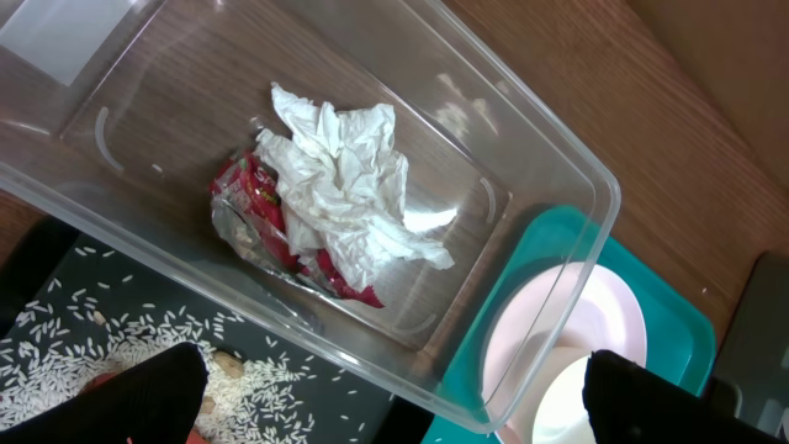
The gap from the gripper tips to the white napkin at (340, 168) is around 189 mm.
